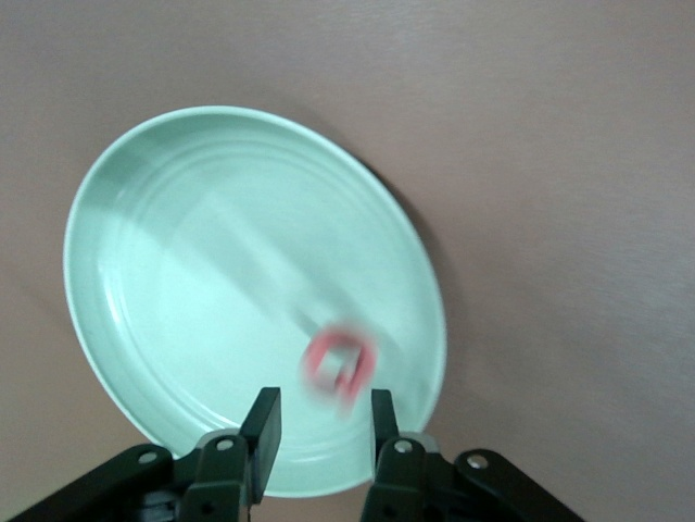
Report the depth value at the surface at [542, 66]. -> about 0.159 meters
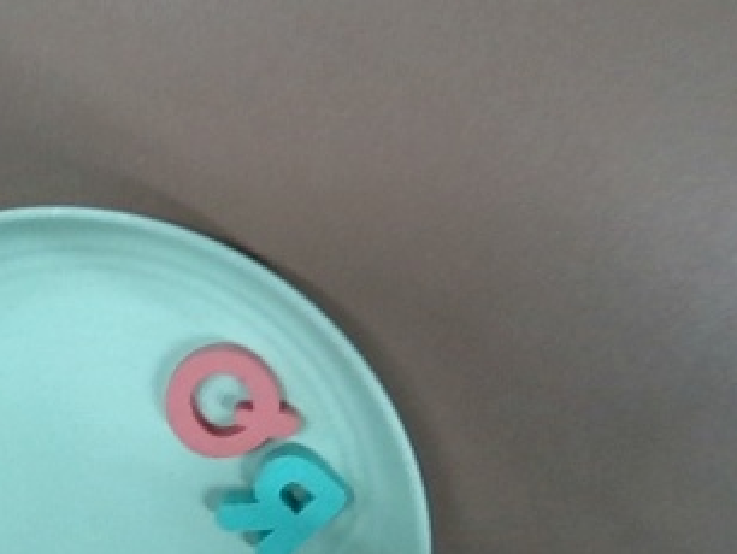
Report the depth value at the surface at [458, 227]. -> about 0.268 meters
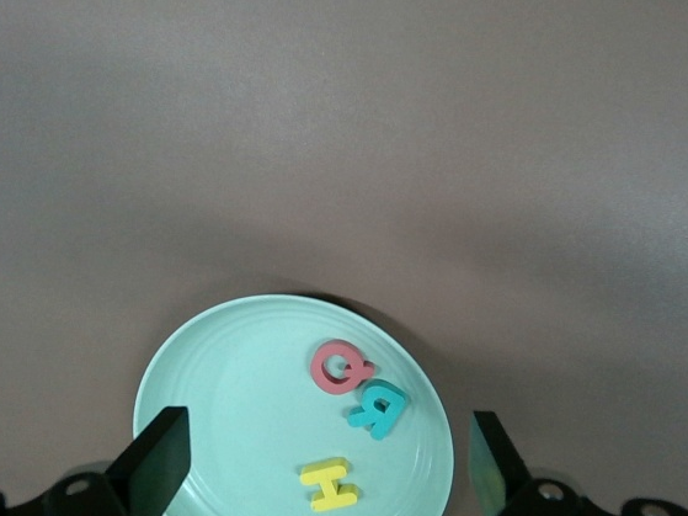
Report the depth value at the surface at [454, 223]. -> about 0.275 meters
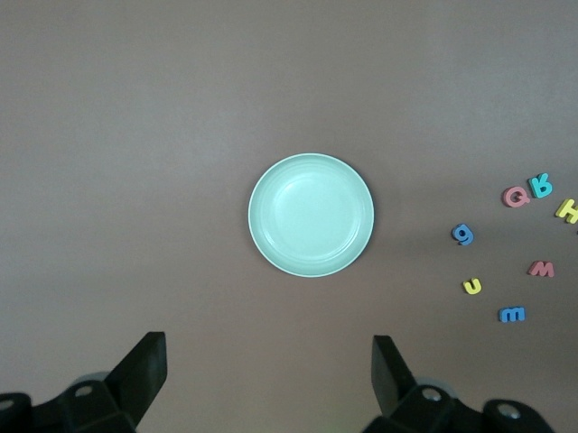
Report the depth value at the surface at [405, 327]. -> about 0.602 meters
